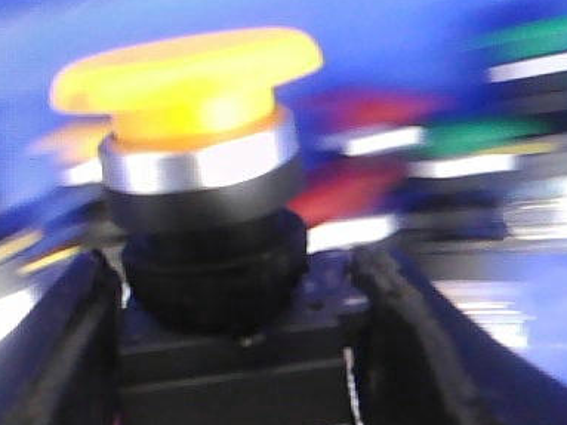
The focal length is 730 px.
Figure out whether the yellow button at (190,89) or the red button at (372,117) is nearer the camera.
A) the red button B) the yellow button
B) the yellow button
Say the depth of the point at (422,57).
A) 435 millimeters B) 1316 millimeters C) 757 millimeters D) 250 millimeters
D) 250 millimeters
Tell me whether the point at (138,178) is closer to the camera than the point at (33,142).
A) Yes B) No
A) Yes
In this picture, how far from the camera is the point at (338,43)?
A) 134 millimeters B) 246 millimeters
B) 246 millimeters
